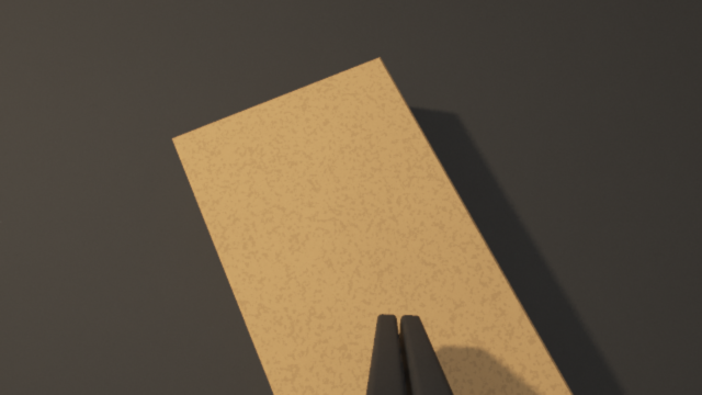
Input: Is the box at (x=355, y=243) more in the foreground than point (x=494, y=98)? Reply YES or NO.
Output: YES
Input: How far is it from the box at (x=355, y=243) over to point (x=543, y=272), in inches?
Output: Approximately 2.6 inches
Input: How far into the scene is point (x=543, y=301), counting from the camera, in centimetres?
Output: Approximately 16.5 centimetres
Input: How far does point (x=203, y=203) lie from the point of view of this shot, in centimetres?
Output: Approximately 14.4 centimetres
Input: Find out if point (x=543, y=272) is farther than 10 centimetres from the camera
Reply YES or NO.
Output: YES
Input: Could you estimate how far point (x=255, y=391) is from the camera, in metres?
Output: Approximately 0.154 metres
